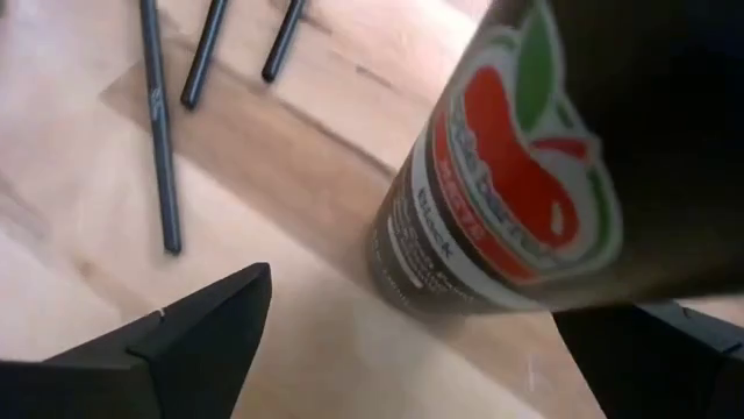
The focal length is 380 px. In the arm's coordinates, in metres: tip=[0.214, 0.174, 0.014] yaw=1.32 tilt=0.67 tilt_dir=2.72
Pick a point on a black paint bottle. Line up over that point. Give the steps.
Black paint bottle: at (488, 199)
Where the gripper would land: (415, 273)
Gap right in the picture ≈ 0.001 m
Gap up in the picture ≈ 0.005 m
Picture right, in the arm's axes = (cos(yaw), sin(yaw)) = (cos(1.32), sin(1.32)) = (0.248, 0.969)
Picture up, in the arm's axes = (-sin(yaw), cos(yaw)) = (-0.969, 0.248)
Move = gap right × picture right + gap up × picture up = 0.001 × (0.248, 0.969) + 0.005 × (-0.969, 0.248) = (-0.005, 0.002) m
New position = tip + move = (0.214, 0.174) + (-0.005, 0.002) = (0.209, 0.176) m
Distance to move = √((-0.005)² + 0.002²) = 0.005 m
Lined up to begin with (within 0.02 m)? 0.005 < 0.02, so yes
